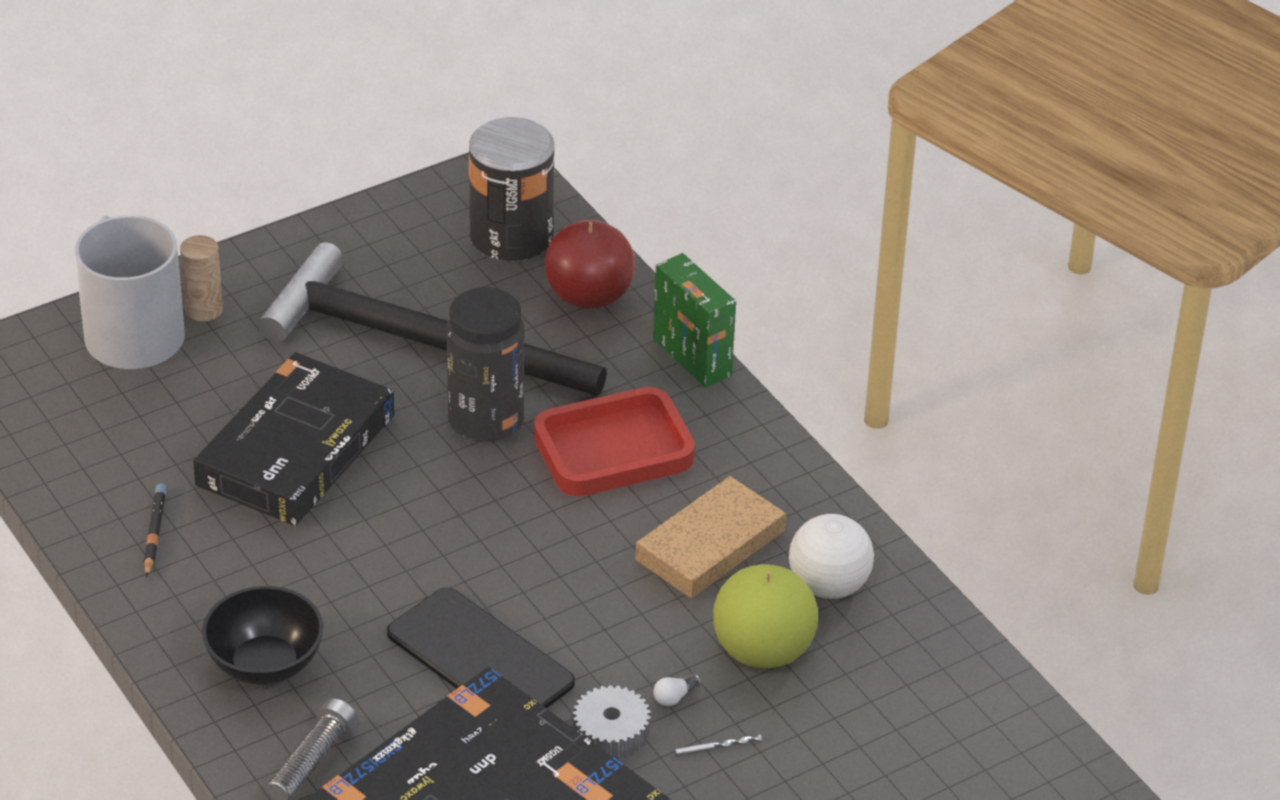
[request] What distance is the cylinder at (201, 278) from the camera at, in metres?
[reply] ~2.9 meters
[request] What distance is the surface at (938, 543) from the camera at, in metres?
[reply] ~3.8 meters
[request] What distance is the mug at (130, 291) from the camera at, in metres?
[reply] ~2.9 meters
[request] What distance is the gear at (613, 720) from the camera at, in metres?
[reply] ~2.6 meters
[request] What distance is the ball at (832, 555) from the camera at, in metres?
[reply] ~2.7 meters
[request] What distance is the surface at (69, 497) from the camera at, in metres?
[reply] ~2.8 meters
